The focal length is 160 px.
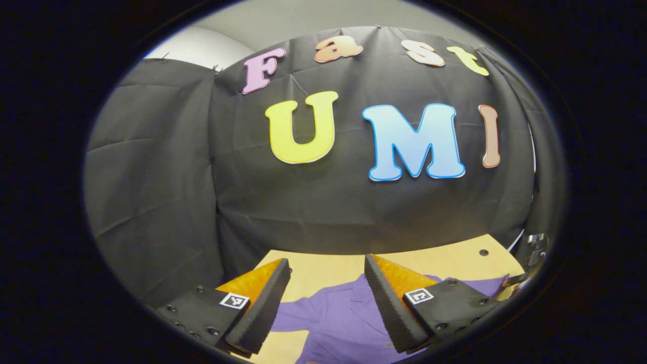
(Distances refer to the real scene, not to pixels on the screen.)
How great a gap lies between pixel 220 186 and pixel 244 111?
513 millimetres

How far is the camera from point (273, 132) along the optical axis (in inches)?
26.88

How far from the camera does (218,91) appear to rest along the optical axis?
0.768 m

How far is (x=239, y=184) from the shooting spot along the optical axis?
78.1 cm

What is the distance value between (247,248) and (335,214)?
2.105ft

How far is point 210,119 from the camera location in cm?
80.4

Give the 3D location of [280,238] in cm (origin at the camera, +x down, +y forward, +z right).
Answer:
(30.1, 77.2, -21.7)

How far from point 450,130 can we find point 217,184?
1.243m

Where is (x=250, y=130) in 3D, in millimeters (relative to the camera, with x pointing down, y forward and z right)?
(-333, 726, -371)

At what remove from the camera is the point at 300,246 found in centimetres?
75.0

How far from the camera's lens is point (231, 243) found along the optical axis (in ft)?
2.948

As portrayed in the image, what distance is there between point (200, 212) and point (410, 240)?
1196 mm

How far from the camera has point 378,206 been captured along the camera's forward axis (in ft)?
2.025

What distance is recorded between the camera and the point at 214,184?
0.864 meters

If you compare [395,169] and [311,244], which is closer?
[395,169]

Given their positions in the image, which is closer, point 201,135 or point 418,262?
point 418,262

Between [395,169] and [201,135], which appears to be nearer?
[395,169]

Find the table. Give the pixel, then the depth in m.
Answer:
[445, 258], 0.489 m
